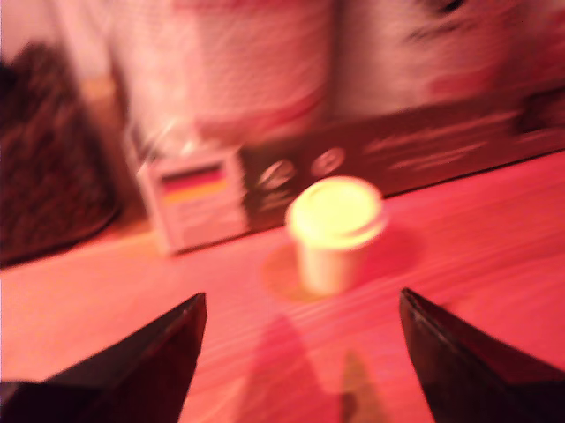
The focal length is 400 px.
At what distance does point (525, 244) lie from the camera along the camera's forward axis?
19.9cm

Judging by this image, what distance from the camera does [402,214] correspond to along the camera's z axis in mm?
218

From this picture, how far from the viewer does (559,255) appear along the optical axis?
0.632 feet

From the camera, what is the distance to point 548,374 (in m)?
0.077

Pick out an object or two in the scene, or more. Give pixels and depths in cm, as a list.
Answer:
- capsule [335,231]: 14.7 cm

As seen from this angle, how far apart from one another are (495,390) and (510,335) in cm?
9.6

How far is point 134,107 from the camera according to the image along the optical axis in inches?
6.95

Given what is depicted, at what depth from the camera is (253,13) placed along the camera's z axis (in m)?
0.143

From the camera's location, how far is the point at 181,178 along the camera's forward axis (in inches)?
6.69

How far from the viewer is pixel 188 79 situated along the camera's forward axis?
15.4cm

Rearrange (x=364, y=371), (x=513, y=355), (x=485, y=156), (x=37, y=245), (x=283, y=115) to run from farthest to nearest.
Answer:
(x=485, y=156), (x=37, y=245), (x=283, y=115), (x=364, y=371), (x=513, y=355)

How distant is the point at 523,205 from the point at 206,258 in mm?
173

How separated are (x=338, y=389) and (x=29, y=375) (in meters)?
0.117

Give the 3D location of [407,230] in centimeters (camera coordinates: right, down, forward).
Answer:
(6.5, 1.0, 20.8)

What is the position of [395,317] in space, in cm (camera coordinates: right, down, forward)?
(4.8, 4.5, 16.9)

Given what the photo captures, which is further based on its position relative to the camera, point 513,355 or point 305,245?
point 305,245

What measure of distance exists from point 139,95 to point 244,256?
0.285 feet

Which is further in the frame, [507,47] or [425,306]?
[507,47]
